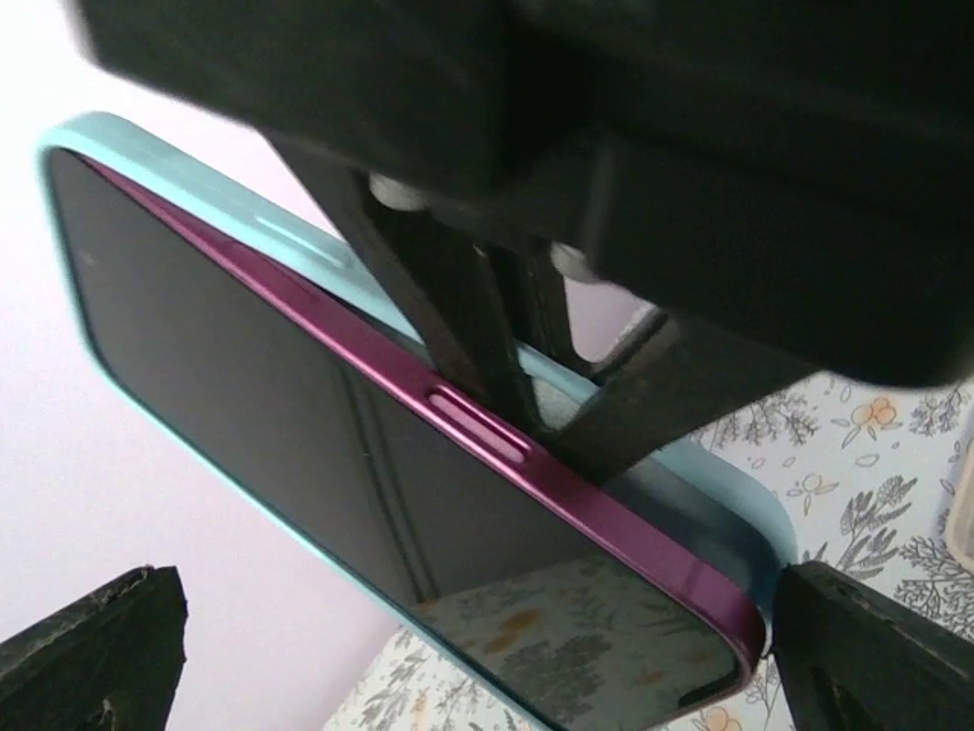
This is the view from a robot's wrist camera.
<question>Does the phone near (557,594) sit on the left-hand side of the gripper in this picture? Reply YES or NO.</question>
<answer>NO</answer>
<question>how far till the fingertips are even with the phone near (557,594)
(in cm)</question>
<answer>1.1</answer>
